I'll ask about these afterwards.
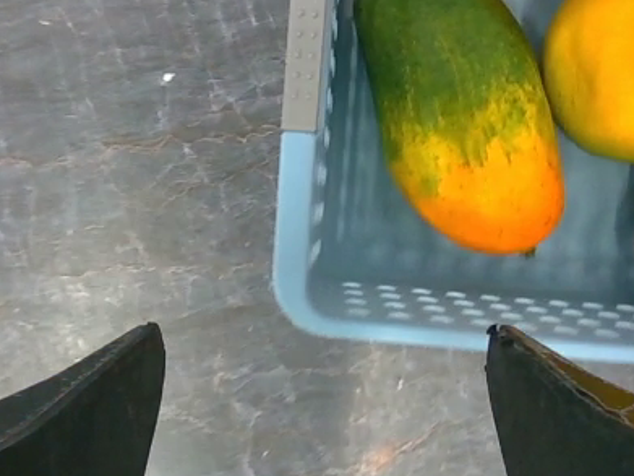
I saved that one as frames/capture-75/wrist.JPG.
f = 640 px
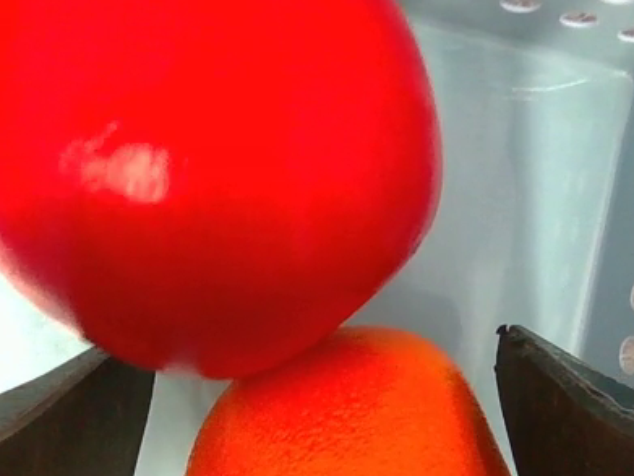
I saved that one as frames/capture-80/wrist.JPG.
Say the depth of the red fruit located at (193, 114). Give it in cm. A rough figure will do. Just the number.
8
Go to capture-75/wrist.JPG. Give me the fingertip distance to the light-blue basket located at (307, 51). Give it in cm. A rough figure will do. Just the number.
10
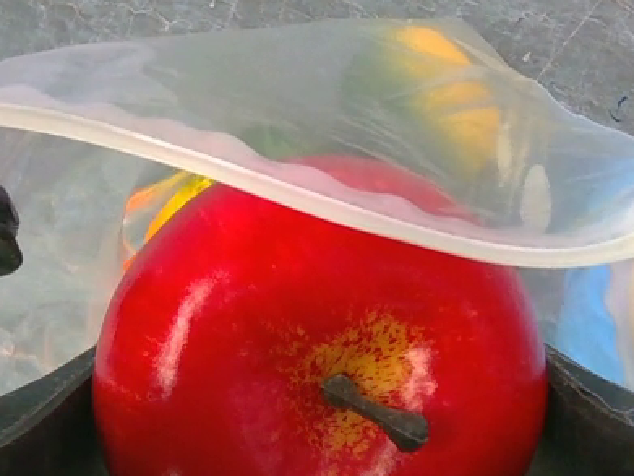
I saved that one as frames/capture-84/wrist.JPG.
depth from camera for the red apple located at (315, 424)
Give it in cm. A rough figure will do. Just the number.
9
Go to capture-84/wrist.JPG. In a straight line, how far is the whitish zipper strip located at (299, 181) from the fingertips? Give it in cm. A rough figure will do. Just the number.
6
